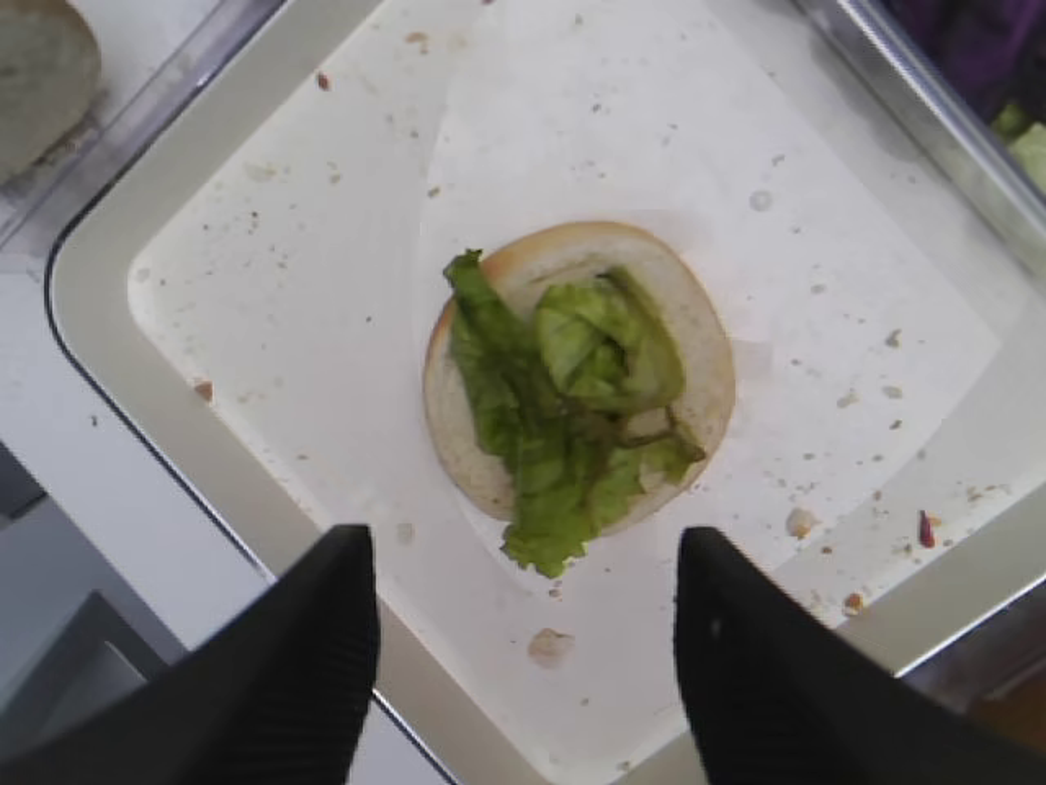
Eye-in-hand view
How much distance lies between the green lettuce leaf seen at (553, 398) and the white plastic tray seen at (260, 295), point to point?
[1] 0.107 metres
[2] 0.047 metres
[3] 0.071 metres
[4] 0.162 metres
[1]
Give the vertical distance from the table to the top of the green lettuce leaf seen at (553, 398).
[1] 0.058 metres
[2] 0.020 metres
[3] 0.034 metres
[3]
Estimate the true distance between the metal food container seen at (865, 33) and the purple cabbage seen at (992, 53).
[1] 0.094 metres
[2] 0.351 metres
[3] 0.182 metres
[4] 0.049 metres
[4]
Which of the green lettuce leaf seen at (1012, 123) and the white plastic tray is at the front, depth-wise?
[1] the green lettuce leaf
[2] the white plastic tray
[1]
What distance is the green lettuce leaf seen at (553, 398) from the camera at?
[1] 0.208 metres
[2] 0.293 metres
[1]
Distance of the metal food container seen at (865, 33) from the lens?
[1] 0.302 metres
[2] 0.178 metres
[2]
